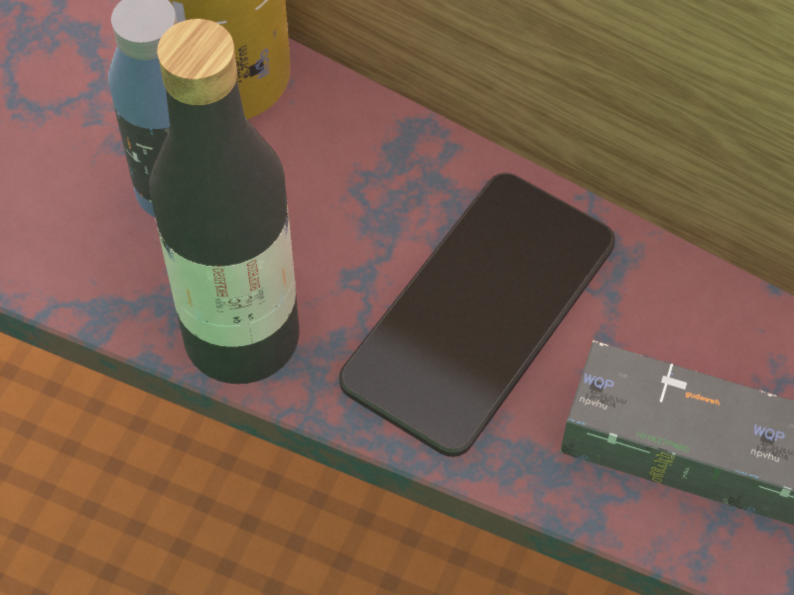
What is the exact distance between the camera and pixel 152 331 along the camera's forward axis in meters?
0.84

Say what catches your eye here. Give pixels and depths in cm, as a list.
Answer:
- bottle (221, 214): 70.0 cm

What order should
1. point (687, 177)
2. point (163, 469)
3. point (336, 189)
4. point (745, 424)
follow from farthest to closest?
point (163, 469) → point (336, 189) → point (687, 177) → point (745, 424)

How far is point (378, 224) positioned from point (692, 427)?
20.7 centimetres

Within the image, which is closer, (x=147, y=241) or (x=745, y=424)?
(x=745, y=424)

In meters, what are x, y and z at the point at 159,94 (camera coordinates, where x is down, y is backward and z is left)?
(-0.098, -0.786, 0.114)

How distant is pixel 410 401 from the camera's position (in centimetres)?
81.4

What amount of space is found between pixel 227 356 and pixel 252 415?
0.122ft

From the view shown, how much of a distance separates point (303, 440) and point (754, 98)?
0.907 feet

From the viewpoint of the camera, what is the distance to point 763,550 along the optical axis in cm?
78.4

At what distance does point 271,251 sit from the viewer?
737 mm

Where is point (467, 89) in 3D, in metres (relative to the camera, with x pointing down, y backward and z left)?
(-0.112, -0.878, -0.038)

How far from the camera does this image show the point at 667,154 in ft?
2.70

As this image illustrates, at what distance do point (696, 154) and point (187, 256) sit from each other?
0.856ft

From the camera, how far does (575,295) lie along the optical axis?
2.774ft

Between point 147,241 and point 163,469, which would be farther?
point 163,469

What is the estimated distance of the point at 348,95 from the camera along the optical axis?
919mm

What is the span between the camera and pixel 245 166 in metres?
0.69
